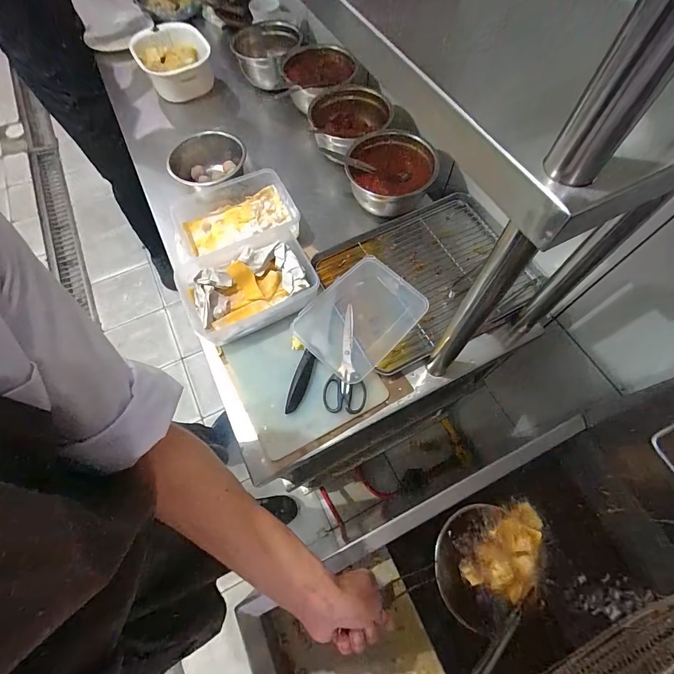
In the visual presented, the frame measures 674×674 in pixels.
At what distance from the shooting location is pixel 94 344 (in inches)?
11.26

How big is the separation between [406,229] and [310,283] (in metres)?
0.274

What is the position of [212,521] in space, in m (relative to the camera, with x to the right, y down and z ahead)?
(-0.129, 0.190, 0.362)

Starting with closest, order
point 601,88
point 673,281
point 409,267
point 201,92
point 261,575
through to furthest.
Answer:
1. point 601,88
2. point 261,575
3. point 673,281
4. point 409,267
5. point 201,92

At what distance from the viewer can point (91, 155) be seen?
1.199 m

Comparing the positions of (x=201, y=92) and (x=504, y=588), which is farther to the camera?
(x=201, y=92)

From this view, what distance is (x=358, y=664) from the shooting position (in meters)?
0.514

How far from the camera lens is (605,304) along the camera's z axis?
0.616 meters

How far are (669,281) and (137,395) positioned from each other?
710 millimetres

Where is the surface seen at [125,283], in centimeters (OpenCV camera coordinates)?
(-103.9, -26.4, 172.8)

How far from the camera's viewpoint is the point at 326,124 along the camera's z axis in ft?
3.124

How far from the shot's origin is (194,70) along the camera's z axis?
94.9 centimetres

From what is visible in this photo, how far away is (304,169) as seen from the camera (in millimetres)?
900

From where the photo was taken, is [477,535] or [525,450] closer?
[525,450]

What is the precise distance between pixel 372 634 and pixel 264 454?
0.282 meters

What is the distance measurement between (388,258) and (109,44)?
1.275 meters

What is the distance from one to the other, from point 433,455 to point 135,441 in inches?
48.85

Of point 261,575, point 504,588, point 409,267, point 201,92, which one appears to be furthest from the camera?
point 201,92

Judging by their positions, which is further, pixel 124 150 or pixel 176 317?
pixel 176 317

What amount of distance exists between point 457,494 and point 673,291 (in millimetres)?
435

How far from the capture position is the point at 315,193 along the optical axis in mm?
887

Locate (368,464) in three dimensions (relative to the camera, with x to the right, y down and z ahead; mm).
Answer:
(120, 488, 1343)

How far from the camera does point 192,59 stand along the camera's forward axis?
100.7 cm
